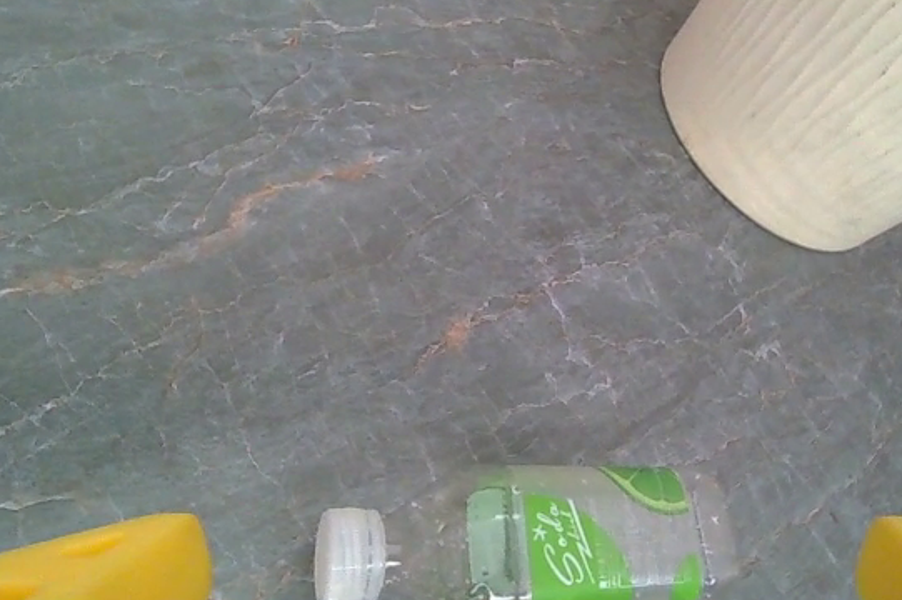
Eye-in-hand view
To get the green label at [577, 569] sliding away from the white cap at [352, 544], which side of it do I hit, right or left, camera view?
left

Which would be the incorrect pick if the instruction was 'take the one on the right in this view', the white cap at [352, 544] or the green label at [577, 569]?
the white cap

